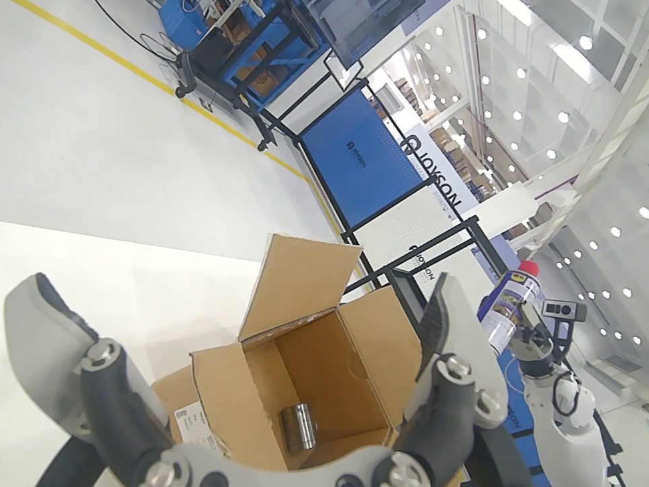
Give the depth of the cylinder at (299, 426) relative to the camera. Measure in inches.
21.4 in

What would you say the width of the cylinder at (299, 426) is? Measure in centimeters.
5.7 cm

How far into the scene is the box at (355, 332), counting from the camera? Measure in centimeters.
58.6 cm

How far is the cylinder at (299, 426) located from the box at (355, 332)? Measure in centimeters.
18.9 cm

